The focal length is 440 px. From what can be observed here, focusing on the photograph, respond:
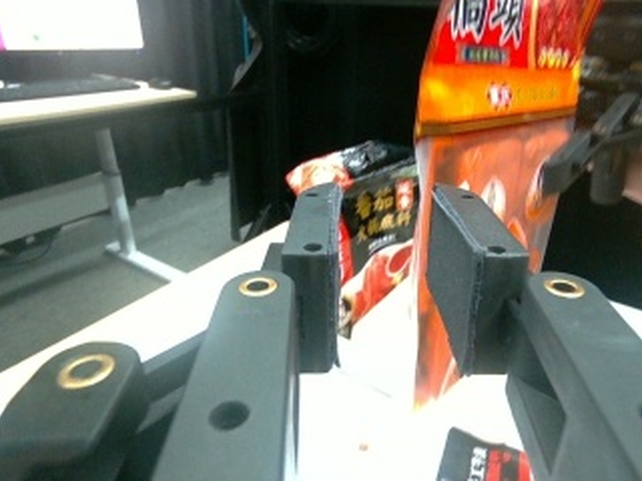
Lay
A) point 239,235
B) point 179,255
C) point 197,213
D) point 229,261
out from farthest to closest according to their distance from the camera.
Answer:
point 197,213 > point 179,255 > point 239,235 > point 229,261

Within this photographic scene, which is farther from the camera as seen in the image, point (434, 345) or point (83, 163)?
point (83, 163)

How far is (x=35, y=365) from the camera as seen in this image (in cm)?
48.1

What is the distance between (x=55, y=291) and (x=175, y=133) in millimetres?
1125

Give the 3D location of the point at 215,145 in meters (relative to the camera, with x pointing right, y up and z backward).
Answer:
(-0.648, 0.592, -2.767)

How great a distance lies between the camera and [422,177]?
17.0cm

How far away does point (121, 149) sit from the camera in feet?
7.607

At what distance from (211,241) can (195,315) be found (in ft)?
5.328

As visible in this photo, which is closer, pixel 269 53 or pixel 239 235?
pixel 269 53

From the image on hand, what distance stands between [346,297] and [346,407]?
102mm

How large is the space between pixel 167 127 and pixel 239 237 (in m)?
1.072

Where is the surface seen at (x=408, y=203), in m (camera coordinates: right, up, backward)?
(0.091, 0.039, -0.449)

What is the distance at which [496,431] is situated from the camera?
353 millimetres

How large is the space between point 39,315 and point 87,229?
2.338 ft

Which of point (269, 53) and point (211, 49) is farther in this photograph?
point (211, 49)

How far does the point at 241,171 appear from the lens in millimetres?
1625

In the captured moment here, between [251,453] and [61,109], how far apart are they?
4.470 ft

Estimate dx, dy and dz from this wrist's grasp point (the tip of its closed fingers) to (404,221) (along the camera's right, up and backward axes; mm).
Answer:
(75, 16, -351)

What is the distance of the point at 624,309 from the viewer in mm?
531

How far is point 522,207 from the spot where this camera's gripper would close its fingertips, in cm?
15.8

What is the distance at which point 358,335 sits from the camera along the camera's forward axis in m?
0.422

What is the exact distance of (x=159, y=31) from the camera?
88.83 inches

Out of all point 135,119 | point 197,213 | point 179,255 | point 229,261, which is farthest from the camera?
point 197,213

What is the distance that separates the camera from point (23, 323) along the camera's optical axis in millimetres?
1599

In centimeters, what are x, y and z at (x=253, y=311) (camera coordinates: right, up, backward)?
(-1.1, -1.1, -7.1)

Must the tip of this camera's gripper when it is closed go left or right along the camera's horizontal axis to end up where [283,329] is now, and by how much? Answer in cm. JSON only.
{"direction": "left", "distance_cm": 1.9}

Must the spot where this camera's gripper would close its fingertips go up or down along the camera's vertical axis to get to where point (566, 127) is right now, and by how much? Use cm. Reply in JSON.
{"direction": "up", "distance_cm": 6.3}
